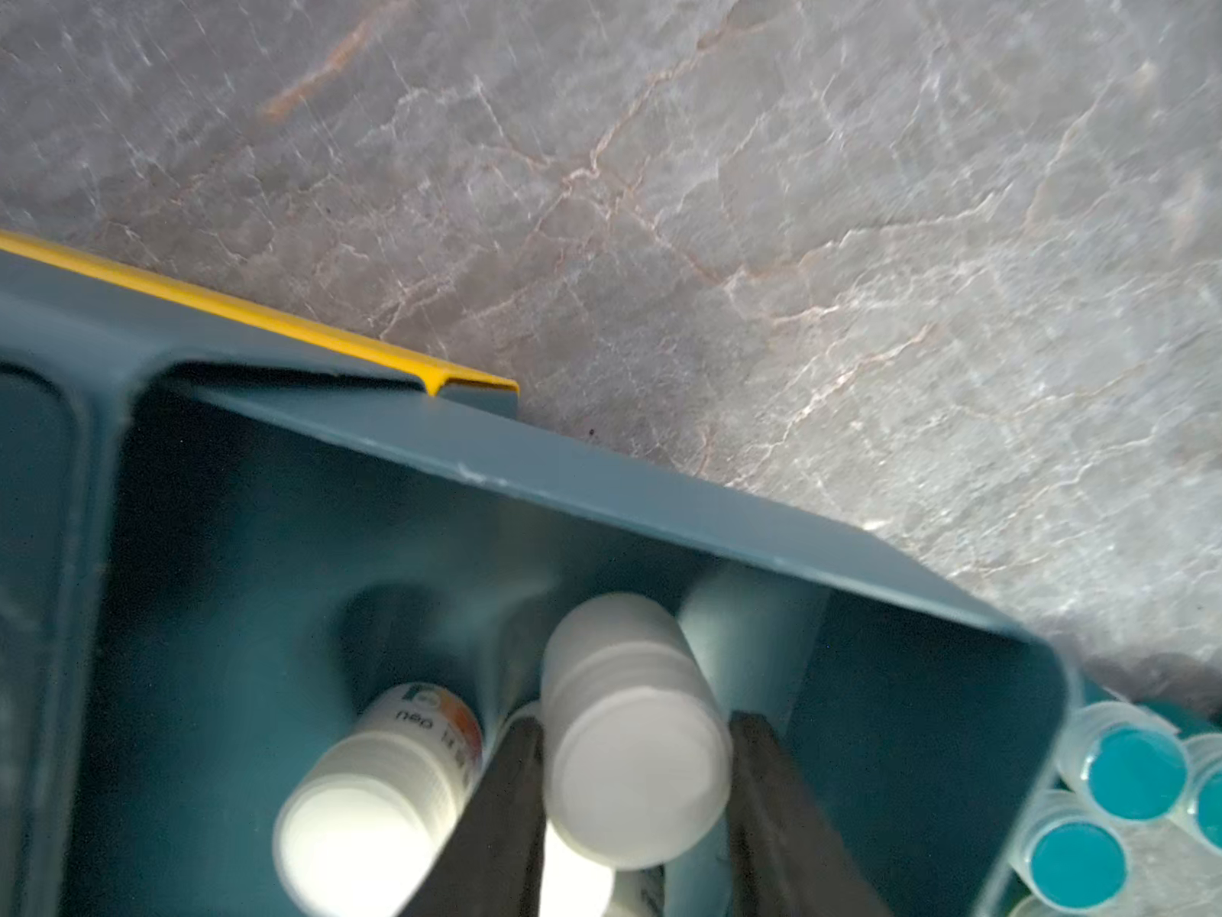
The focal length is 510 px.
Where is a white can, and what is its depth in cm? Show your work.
Pixel: (638, 746)
Endpoints: (545, 734), (726, 727)
Size in the image = sqrt((726 - 545)^2 + (734 - 727)^2) = 181 px
Actual size ≈ 2.9 cm
Depth = focal length * actual size / size in the image = 510 * 2.9 / 181 = 8.2 cm
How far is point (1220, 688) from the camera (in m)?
0.19
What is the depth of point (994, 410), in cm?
18.9
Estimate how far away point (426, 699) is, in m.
0.13
